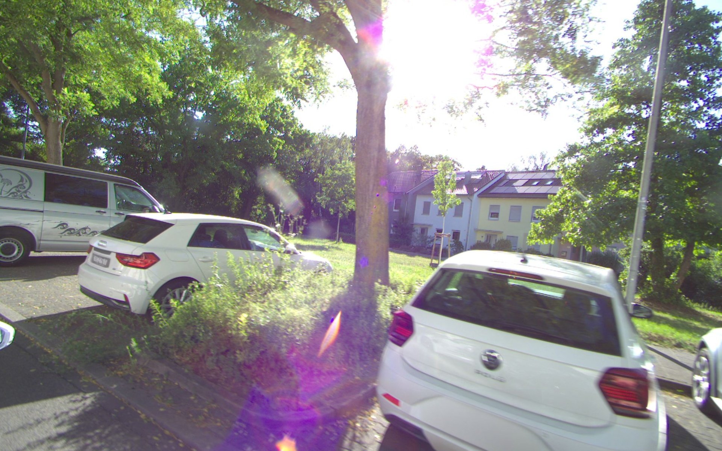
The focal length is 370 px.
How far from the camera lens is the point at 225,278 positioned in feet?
15.4

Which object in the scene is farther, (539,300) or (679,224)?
(679,224)

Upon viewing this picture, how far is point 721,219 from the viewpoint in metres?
11.2

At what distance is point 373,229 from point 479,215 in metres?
34.3

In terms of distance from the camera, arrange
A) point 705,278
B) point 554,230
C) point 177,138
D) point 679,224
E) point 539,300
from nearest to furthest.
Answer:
point 539,300
point 679,224
point 554,230
point 705,278
point 177,138

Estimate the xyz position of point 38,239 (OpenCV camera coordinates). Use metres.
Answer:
(-6.21, 0.08, 7.11)

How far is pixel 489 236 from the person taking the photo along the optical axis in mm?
37111

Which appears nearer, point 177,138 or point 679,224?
point 679,224

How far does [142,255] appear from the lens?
433 cm

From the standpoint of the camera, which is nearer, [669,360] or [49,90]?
[669,360]

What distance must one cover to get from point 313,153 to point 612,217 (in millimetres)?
36528

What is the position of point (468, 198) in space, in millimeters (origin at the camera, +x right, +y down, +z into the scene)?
(10508, -3522, 36741)

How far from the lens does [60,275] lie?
700cm

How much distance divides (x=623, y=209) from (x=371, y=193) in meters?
12.0

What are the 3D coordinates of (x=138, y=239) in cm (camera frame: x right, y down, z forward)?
(-270, 5, 448)

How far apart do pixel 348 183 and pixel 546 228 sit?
54.4 ft

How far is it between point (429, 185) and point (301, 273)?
39.2 metres

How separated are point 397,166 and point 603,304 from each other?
185 feet

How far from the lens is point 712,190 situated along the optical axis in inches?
477

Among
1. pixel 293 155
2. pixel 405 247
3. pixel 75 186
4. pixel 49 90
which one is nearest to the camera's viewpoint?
pixel 75 186

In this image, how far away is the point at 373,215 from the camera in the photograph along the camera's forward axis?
5259 mm

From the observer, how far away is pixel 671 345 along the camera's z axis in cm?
653

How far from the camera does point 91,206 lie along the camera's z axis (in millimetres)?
8216
